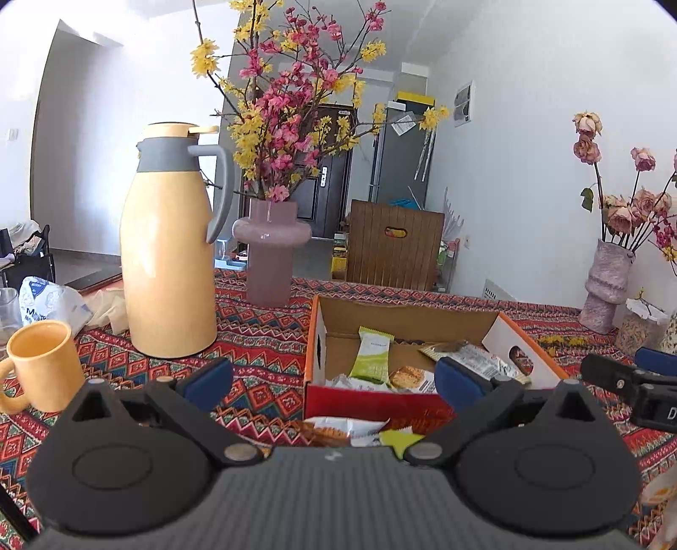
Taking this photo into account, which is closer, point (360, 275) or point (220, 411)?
point (220, 411)

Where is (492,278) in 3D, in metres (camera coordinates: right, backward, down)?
(0.864, -1.579, -0.021)

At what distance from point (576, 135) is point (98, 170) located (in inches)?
150.06

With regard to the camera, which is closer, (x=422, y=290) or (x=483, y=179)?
(x=422, y=290)

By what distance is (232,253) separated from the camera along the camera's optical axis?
10.311ft

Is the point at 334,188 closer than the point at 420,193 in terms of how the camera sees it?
No

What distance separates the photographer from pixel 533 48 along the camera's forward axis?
1023 millimetres

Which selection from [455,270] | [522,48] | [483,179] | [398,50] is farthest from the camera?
[398,50]

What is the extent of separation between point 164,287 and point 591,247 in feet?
3.995

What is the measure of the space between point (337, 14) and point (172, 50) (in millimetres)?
1633

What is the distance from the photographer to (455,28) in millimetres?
1949

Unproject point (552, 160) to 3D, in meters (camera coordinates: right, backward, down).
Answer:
(0.938, -1.047, -0.526)

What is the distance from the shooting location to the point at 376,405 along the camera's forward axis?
0.926 ft

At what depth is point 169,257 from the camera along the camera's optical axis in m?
0.350

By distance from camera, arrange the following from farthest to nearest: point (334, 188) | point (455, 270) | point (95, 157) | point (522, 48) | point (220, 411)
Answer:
1. point (334, 188)
2. point (95, 157)
3. point (455, 270)
4. point (522, 48)
5. point (220, 411)

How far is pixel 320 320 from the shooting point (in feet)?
1.513

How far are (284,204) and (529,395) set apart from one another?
0.515m

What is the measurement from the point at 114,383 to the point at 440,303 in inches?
26.46

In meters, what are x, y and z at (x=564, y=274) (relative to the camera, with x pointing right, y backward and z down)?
(0.886, -0.987, -0.031)

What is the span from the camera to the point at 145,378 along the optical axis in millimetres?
336

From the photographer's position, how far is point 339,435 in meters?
0.254

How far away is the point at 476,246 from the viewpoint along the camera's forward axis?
182.6 centimetres

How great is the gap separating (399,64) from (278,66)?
5.440 feet
